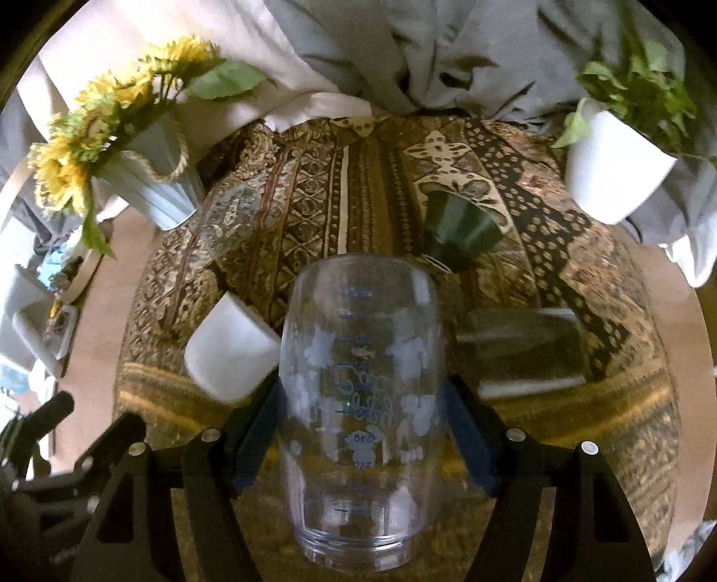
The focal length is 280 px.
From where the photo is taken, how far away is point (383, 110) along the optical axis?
1.161 feet

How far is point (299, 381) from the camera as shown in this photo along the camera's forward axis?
0.097 m

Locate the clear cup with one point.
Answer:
(526, 349)

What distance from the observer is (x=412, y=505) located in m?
0.081

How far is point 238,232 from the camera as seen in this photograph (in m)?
0.278

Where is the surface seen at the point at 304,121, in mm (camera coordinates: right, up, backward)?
(-81, 261, -342)

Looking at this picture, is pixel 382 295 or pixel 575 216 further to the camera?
pixel 575 216

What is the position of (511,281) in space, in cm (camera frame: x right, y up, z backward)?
(14.6, 1.5, -23.5)

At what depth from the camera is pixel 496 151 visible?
319 mm

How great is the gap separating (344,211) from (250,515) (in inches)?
11.78

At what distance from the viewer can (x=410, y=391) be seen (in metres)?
0.093

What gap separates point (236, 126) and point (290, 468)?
1.393 ft

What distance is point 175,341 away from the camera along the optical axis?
223mm

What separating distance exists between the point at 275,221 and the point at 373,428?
25.1 centimetres

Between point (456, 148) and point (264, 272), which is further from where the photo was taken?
point (456, 148)

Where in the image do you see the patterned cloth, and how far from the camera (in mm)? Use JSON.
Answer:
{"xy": [359, 188], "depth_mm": 297}

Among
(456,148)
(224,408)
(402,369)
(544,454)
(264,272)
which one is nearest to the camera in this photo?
(544,454)

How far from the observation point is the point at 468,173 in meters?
0.305

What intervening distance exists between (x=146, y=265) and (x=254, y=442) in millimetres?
312
